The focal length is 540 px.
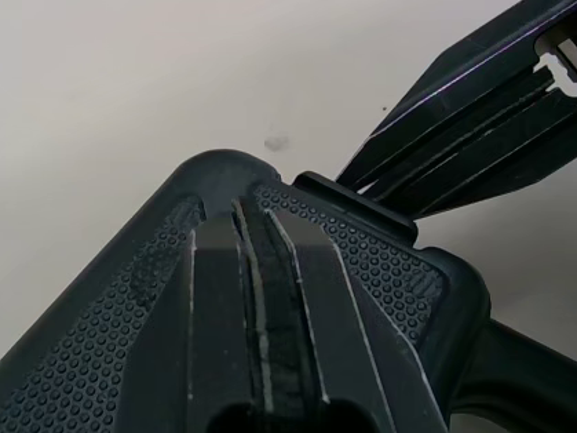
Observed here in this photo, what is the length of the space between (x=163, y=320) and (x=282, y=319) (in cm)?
1.4

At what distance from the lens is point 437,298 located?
0.326 feet

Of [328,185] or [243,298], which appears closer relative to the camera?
[243,298]

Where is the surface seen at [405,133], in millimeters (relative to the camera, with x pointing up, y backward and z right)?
(18, -120, 25)

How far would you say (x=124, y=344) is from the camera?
8.7cm

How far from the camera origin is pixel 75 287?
0.10 m

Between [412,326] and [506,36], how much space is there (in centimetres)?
6.5

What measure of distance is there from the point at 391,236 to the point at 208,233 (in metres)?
0.04

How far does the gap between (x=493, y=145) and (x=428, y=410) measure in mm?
75

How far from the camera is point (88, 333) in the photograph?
3.58 inches

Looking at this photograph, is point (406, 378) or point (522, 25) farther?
point (522, 25)

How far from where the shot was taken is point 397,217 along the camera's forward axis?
0.11 m

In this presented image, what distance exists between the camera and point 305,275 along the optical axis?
68mm

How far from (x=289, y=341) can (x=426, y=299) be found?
0.05m

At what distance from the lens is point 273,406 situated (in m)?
0.06

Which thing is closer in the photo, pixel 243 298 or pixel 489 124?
pixel 243 298

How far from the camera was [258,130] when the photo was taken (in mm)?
175

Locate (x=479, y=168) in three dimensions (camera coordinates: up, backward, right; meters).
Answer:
(0.010, -0.119, 0.040)

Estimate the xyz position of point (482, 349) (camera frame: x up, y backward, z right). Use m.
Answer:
(-0.025, -0.106, 0.037)

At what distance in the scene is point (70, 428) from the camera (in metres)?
0.08

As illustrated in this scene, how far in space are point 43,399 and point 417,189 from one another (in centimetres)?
8.5
